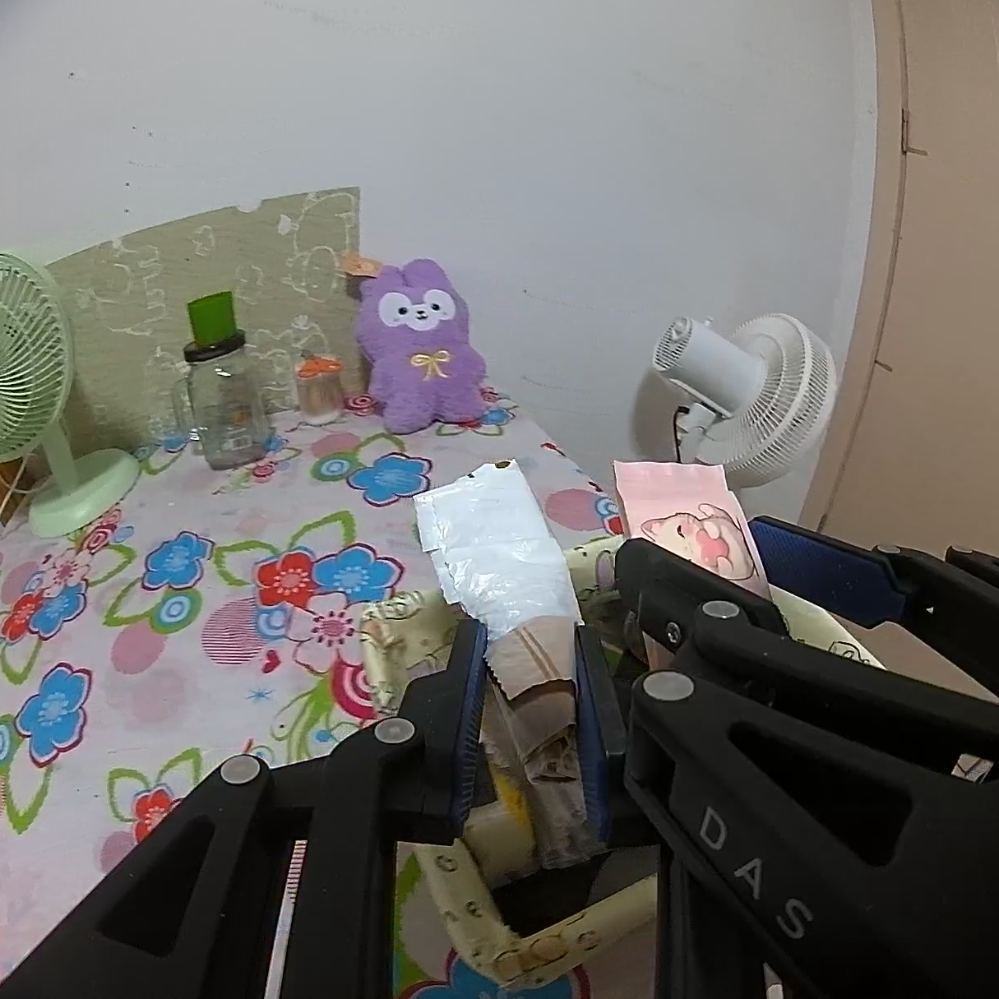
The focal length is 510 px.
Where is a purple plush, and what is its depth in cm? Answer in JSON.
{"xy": [427, 373], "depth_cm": 54.7}
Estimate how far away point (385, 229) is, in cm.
56.6
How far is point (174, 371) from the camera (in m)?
0.537
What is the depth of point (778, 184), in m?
0.736
